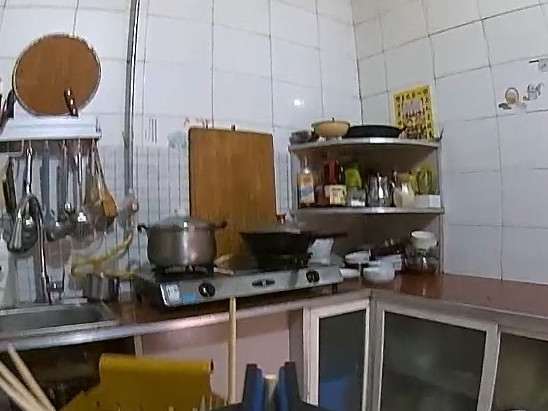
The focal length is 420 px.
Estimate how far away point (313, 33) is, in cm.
206.3
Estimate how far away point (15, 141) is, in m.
1.278
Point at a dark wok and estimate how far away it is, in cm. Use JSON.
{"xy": [284, 245], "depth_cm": 154.6}
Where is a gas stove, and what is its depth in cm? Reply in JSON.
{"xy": [247, 286], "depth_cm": 135.7}
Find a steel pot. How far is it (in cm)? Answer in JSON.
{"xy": [180, 242], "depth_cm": 135.0}
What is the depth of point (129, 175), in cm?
159.0
